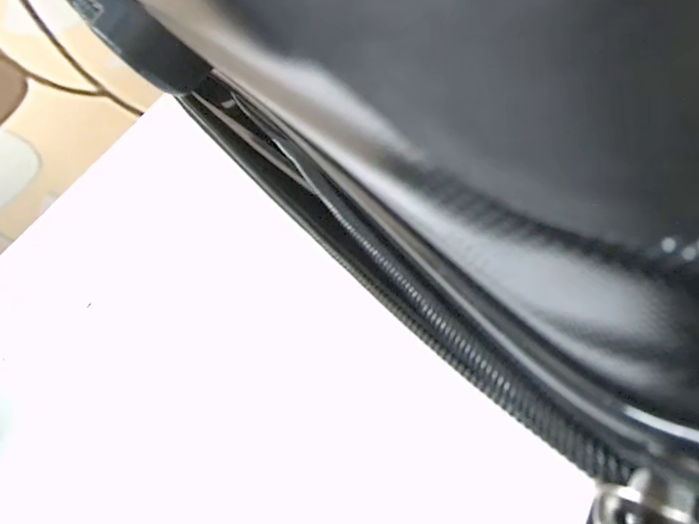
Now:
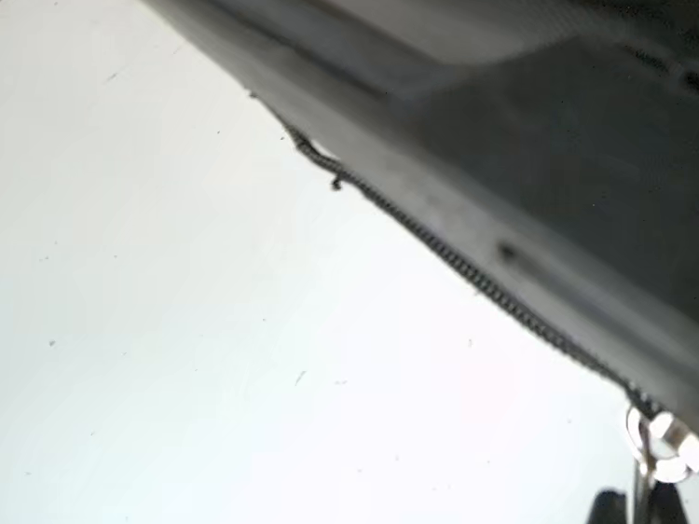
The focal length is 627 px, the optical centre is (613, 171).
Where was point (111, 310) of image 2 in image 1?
[192, 405]
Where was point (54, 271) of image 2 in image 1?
[165, 355]
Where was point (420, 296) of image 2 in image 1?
[413, 451]
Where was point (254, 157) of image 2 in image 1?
[314, 263]
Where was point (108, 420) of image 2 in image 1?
[172, 518]
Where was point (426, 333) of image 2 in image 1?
[411, 496]
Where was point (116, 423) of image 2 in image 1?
out of view
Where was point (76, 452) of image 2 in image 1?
out of view
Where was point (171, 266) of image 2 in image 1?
[239, 368]
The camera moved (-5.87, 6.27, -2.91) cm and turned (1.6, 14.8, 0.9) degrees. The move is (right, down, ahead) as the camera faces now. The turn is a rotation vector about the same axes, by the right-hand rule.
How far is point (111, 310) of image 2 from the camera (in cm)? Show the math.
In image 1: (192, 405)
Lens distortion: small, but non-square pixels can throw off triangulation
Estimated depth ≈ 27.0 cm
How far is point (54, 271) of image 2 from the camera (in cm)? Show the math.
In image 1: (165, 355)
Lens distortion: small, but non-square pixels can throw off triangulation
Estimated depth ≈ 29.4 cm
